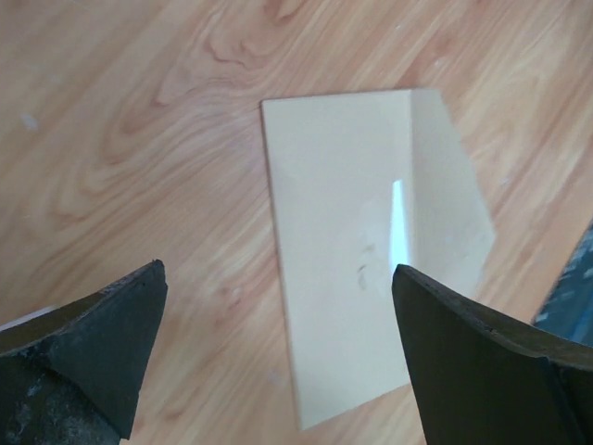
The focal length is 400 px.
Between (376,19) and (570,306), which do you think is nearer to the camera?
(376,19)

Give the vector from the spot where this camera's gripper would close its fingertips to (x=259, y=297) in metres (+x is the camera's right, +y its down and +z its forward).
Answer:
(-0.016, 0.026, 0.094)

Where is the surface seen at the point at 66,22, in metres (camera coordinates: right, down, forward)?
(-0.103, -0.090, 0.175)

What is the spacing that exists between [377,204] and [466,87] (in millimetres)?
115

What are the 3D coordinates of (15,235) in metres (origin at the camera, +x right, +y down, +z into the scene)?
(-0.129, 0.006, 0.178)

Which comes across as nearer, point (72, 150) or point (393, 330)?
point (72, 150)

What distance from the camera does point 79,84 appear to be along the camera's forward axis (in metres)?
0.181

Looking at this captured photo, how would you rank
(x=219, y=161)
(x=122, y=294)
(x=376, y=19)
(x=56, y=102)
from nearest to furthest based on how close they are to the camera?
(x=122, y=294) → (x=56, y=102) → (x=219, y=161) → (x=376, y=19)

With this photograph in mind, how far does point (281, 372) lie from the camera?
259 mm

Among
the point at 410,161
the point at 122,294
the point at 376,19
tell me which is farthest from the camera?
the point at 410,161

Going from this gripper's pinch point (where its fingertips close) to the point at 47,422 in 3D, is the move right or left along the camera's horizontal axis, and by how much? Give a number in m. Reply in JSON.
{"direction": "left", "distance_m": 0.040}

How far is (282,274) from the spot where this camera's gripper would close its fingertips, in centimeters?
10.0

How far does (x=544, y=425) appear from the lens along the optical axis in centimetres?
6.6

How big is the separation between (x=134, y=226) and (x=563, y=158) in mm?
374

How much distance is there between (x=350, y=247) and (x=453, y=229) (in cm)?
9.9

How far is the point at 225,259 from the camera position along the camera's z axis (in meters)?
0.229

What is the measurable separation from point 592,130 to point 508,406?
41.3cm

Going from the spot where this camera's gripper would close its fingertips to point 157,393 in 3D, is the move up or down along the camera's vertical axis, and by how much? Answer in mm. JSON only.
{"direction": "down", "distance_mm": 78}

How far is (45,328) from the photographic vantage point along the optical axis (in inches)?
3.24

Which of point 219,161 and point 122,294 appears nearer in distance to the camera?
point 122,294

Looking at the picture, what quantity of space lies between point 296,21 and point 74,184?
5.84 inches

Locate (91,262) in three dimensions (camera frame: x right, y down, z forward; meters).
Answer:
(-0.102, 0.020, 0.195)

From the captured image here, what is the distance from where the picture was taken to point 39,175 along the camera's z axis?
0.587ft

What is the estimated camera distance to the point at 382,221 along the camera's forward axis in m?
0.279

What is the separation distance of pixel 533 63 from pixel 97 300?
14.52 inches

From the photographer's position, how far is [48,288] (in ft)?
0.614

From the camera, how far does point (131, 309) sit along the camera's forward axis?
0.368 feet
